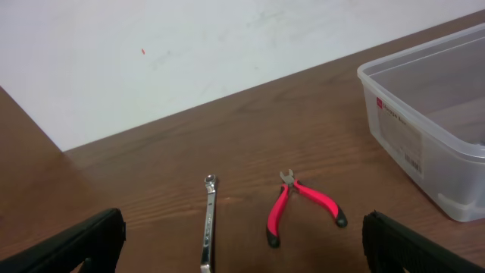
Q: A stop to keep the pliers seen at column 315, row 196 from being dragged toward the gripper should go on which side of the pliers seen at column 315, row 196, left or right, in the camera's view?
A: left
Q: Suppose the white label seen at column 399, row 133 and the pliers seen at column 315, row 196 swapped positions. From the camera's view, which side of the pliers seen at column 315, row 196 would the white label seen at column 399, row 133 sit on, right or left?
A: left
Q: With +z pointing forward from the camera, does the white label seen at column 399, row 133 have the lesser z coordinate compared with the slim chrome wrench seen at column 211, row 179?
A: yes
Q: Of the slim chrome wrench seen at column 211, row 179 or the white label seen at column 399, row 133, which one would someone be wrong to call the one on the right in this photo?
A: the slim chrome wrench
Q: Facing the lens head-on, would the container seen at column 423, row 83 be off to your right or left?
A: left
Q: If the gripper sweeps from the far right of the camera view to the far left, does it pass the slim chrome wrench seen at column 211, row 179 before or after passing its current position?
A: after
